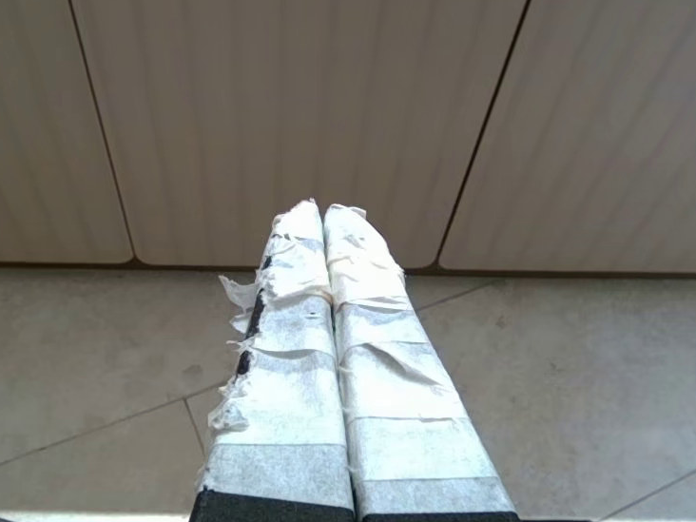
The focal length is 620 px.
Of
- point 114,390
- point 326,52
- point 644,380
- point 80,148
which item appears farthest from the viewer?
point 644,380

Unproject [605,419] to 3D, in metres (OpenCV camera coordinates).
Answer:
(0.329, 0.206, 0.846)

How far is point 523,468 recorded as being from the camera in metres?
0.791

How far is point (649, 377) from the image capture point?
35.20 inches

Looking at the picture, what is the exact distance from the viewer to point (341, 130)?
27.28 inches

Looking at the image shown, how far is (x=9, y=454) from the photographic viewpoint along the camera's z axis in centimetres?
70.8

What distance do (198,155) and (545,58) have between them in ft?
1.238

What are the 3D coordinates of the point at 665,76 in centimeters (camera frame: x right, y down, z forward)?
(31.9, -18.7, 67.4)

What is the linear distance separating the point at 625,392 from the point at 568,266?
18.5 centimetres

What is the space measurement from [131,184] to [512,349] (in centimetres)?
55.9

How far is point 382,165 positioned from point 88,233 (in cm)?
39.6

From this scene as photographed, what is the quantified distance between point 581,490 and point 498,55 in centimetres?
51.7

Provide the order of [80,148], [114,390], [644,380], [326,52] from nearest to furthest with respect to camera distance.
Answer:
[326,52], [80,148], [114,390], [644,380]

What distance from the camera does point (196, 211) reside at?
2.548ft

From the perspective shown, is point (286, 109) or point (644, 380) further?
point (644, 380)

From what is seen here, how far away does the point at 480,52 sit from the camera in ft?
2.069

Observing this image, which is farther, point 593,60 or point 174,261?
point 174,261

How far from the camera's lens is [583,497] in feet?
2.545

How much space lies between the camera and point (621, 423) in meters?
0.844

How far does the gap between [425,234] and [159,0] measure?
450 millimetres

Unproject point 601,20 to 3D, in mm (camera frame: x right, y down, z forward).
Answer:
(235, -225, 614)

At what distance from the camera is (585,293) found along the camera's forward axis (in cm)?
97.4

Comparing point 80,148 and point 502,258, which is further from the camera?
point 502,258
